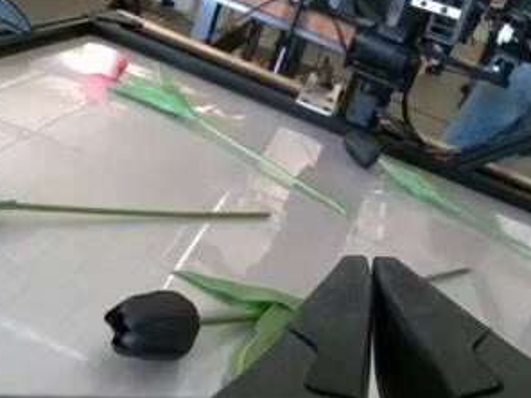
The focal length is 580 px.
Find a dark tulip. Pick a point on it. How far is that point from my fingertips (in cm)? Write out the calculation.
Where the fingertips would meet: at (375, 287), depth ≈ 11.0 cm
Dark tulip: at (156, 323), depth ≈ 29.1 cm
Ahead = object depth − fingertip depth = 29.1 − 11.0 = 18.1 cm
Right of the fingertips ≈ -9.2 cm
Down from the fingertips ≈ 5.0 cm
Distance = √(ahead² + right² + down²) = √(18.1² + (-9.2)² + 5.0²) = 20.9 cm
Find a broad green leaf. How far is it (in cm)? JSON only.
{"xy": [248, 296], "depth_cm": 36.7}
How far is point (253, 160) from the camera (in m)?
0.580
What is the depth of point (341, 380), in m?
0.061
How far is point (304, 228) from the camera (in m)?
0.493
